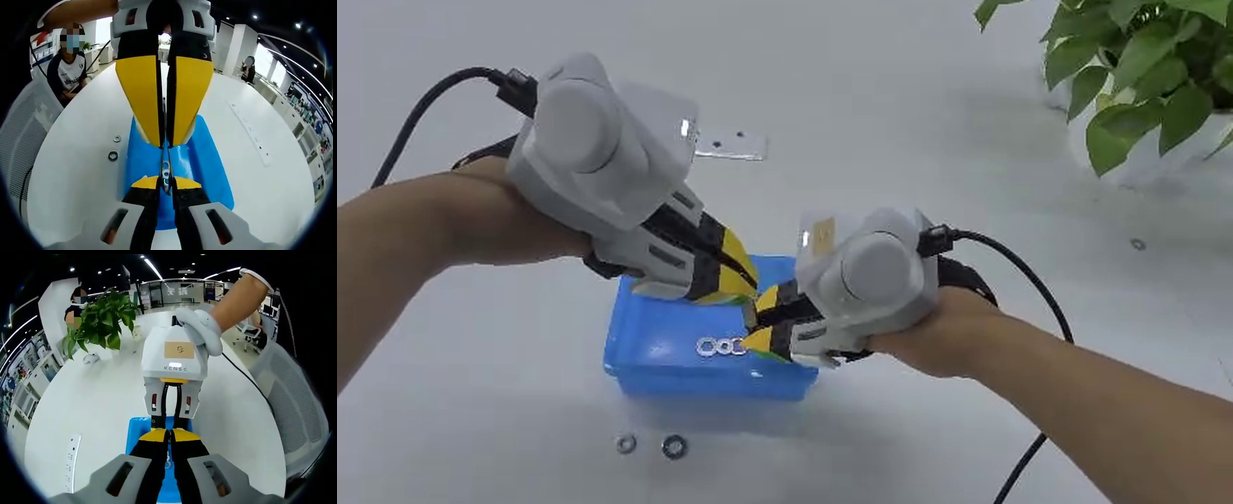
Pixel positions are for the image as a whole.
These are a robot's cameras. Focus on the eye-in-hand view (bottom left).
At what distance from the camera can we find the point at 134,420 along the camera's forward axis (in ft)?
0.67

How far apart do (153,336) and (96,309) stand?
17.42 inches

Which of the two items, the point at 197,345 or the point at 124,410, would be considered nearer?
the point at 197,345

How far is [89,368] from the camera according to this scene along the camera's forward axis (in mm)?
473

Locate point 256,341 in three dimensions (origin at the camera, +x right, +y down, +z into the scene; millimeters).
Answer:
(1864, -792, 1681)

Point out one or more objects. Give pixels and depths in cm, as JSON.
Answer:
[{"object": "container", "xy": [135, 430], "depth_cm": 20.6}]

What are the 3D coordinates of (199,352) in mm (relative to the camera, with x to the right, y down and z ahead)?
(31, -26, 104)

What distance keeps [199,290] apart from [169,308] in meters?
1.99

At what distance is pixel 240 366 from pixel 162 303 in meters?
6.00

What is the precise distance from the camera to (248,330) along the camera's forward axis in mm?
1502

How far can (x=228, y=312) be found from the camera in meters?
0.14

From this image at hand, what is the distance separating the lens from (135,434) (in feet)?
0.67

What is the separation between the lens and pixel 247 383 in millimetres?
305

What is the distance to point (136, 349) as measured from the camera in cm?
53.3

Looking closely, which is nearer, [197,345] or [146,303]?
[197,345]

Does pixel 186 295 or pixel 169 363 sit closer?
pixel 169 363

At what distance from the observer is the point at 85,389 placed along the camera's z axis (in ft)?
1.18

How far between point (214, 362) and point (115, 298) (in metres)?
0.52
